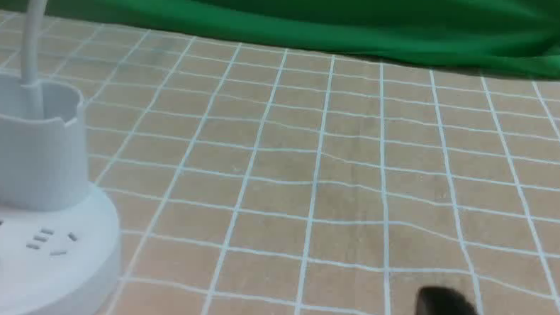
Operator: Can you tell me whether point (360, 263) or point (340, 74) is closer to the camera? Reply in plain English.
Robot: Point (360, 263), by the look of it.
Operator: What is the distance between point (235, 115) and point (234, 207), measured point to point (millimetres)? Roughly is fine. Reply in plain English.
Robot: Approximately 133 mm.
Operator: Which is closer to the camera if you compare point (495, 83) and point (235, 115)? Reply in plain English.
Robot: The nearer one is point (235, 115).
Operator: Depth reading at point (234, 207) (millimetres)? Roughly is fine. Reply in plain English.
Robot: It's roughly 431 mm from the lens.
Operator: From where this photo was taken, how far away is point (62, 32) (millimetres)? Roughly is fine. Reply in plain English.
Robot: I'd say 661 mm.
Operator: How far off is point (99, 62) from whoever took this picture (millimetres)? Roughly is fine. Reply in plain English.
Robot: Approximately 611 mm.
